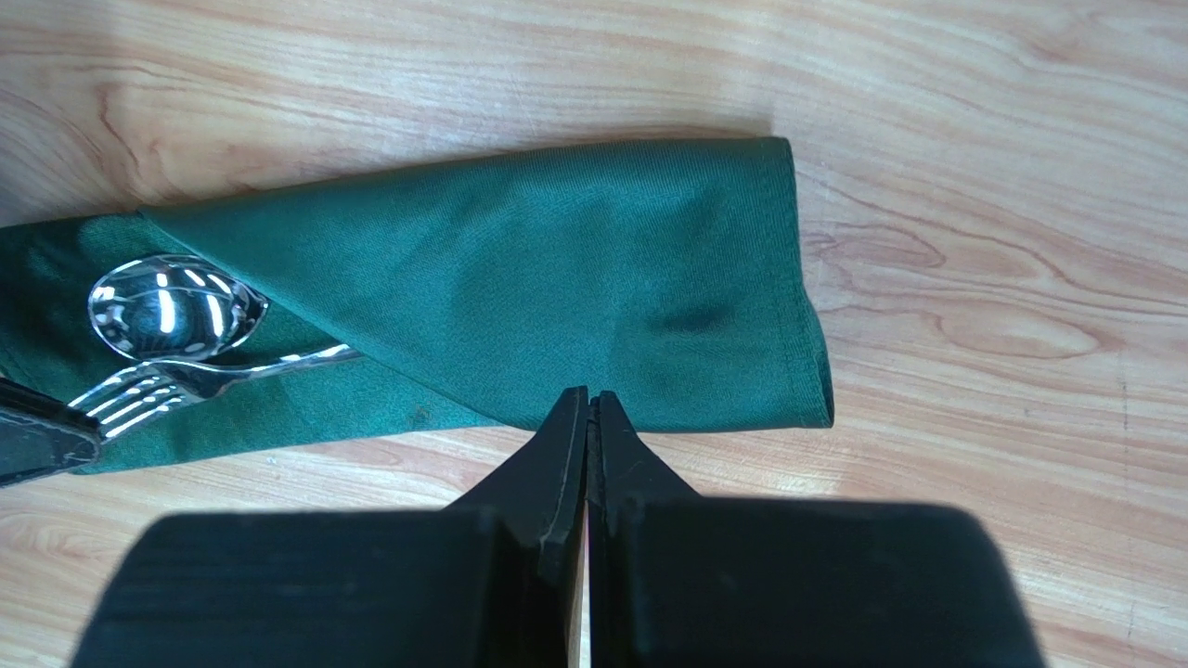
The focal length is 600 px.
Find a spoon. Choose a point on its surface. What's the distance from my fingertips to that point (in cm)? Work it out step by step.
Where the fingertips would meet: pixel (583, 401), depth ≈ 14.9 cm
Spoon: pixel (174, 312), depth ≈ 18.8 cm
Ahead = object depth - fingertip depth = 18.8 - 14.9 = 3.9 cm
Right of the fingertips ≈ -13.0 cm
Down from the fingertips ≈ -2.3 cm
Straight-line distance = √(ahead² + right² + down²) = √(3.9² + (-13.0)² + (-2.3)²) = 13.8 cm
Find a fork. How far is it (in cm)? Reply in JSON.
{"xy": [159, 386], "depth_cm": 19.7}
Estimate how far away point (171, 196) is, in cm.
18.7
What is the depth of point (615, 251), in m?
0.164
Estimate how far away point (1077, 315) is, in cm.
16.5
